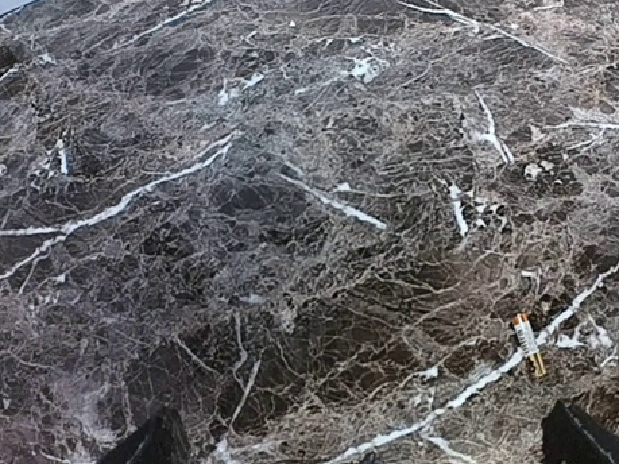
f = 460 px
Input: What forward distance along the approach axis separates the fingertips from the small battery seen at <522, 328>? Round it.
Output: Roughly 15 centimetres
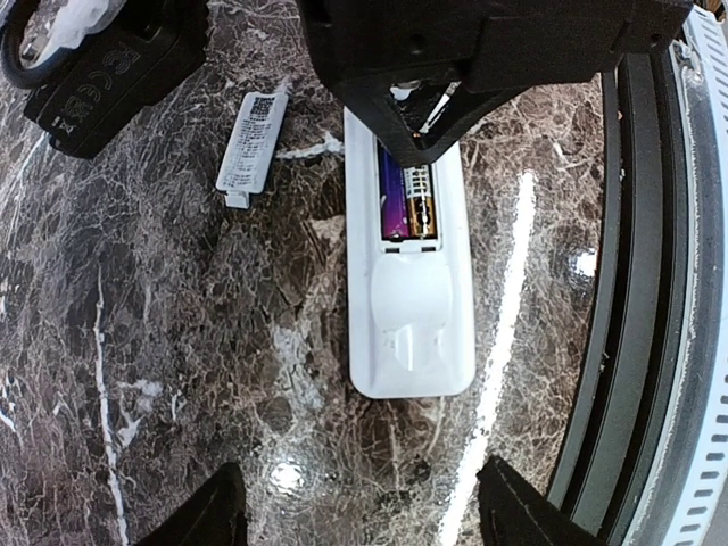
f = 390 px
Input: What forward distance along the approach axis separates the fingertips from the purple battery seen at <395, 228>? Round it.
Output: Roughly 8 centimetres
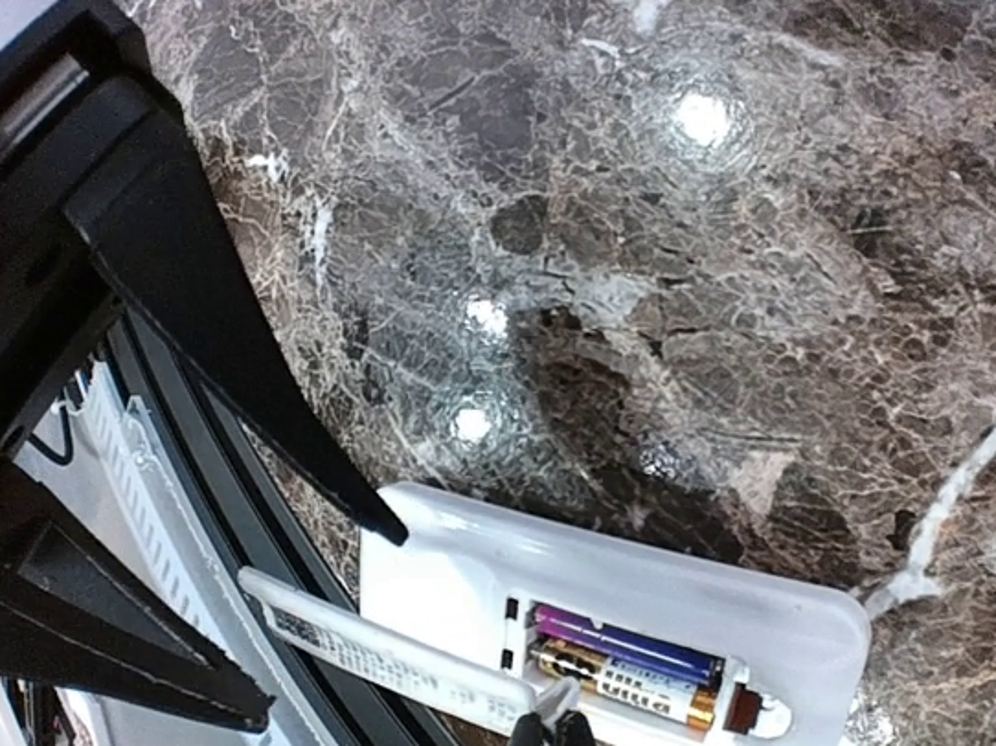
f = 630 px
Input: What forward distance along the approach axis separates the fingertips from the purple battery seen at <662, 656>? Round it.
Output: Roughly 3 centimetres
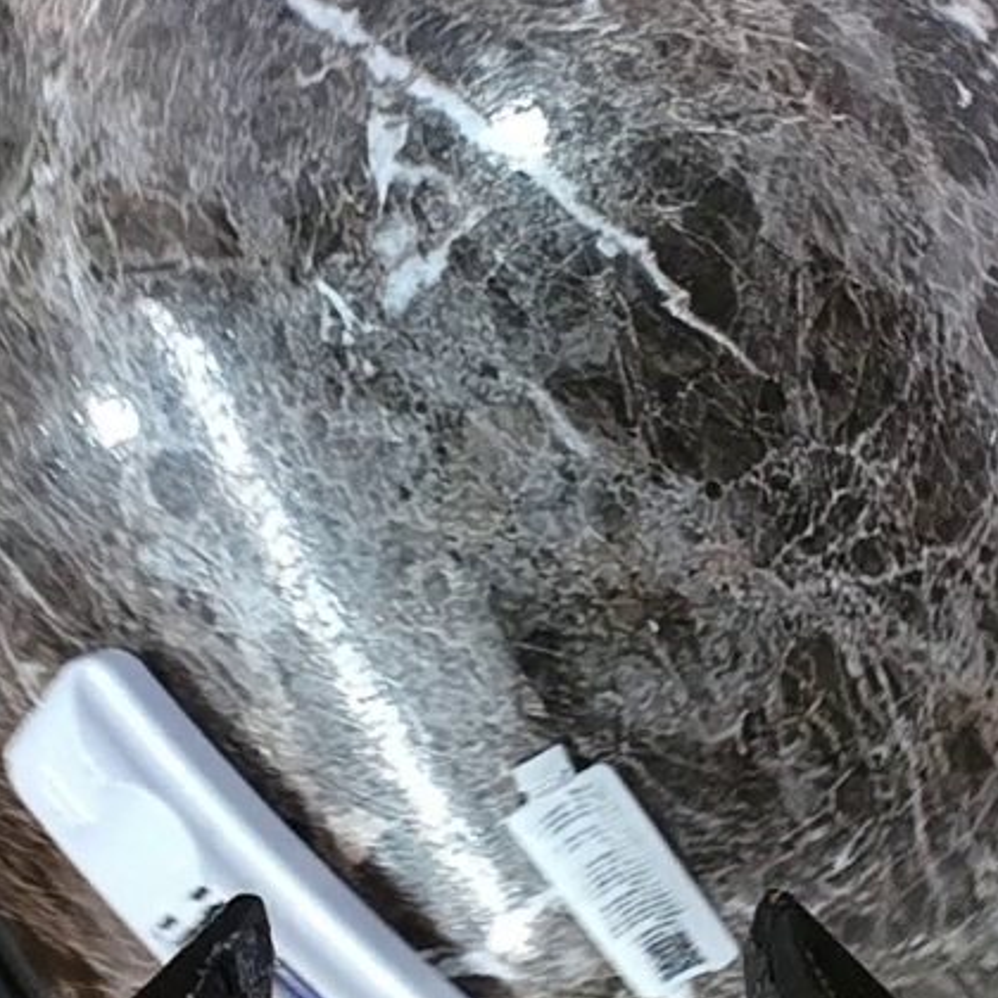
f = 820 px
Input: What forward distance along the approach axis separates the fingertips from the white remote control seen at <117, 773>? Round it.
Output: Roughly 5 centimetres
